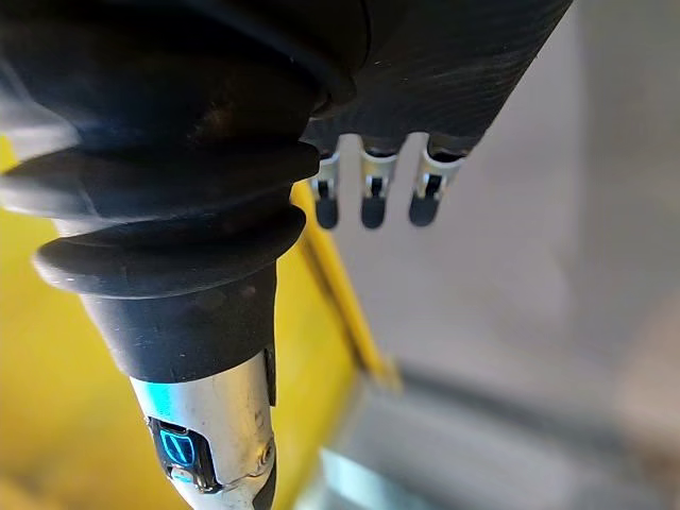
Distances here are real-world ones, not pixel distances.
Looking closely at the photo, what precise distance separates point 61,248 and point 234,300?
3.0 cm

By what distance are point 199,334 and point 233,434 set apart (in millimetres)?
29

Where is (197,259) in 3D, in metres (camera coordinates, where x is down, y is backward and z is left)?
(-0.001, -0.055, 0.023)

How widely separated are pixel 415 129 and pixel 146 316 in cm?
8.1

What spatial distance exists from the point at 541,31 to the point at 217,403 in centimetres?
10.2

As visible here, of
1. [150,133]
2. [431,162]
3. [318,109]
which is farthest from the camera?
[431,162]

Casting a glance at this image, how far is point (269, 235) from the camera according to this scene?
0.063 meters

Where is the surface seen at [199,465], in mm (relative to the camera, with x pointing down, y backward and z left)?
(48, -77, 32)

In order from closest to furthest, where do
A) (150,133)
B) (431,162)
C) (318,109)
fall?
(150,133) → (318,109) → (431,162)

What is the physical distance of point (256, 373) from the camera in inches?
3.12

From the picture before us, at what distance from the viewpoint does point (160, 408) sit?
0.072 meters

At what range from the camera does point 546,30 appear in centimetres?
6.2

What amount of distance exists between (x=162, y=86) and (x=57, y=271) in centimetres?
3.6

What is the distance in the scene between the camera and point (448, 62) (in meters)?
0.062

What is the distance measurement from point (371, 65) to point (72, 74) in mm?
51

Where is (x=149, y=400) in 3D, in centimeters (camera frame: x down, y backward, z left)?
(3.0, -7.2, 4.2)

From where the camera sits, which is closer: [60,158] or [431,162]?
[60,158]

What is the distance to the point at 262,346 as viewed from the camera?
0.259 feet

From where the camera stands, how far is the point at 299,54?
49mm

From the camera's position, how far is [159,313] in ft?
0.203

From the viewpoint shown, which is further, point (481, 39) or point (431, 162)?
point (431, 162)

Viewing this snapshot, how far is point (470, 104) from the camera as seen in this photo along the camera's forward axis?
0.076 metres

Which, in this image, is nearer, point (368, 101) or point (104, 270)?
point (104, 270)
